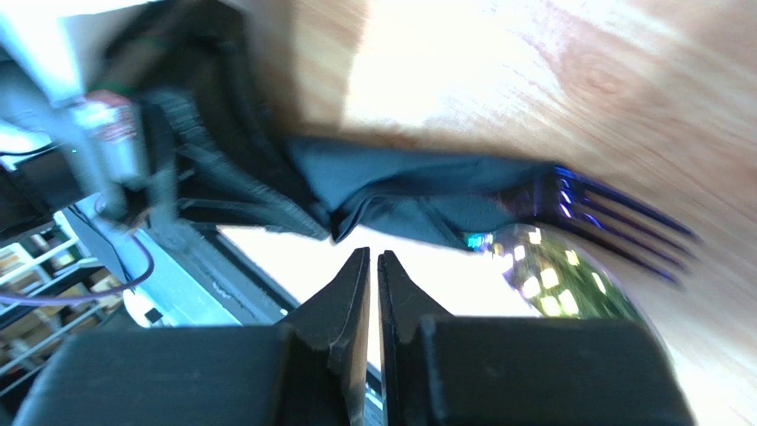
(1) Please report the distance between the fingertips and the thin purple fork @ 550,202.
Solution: 2.7 inches.
